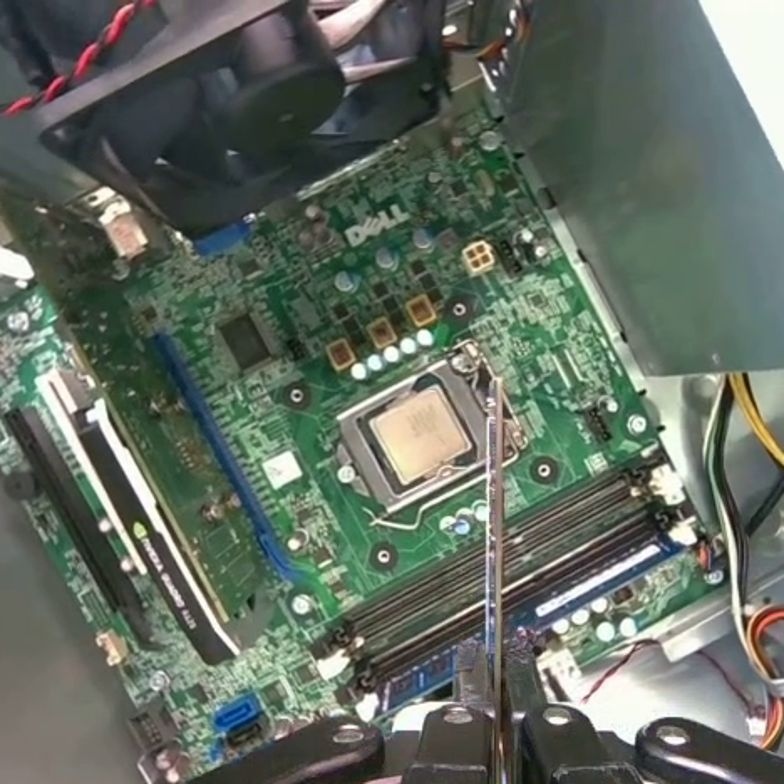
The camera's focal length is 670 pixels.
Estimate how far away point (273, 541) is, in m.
0.262
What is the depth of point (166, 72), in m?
0.130
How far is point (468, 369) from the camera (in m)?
0.272
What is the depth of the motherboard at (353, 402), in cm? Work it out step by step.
True span ≈ 24.6 cm
Opposite edges: (44, 544), (589, 295)
Span in the image = √((589 − 44)² + (544 − 295)²) = 599 px
Depth = focal length × true span ÷ span in the image = 670 × 24.6 ÷ 599 = 27.5 cm
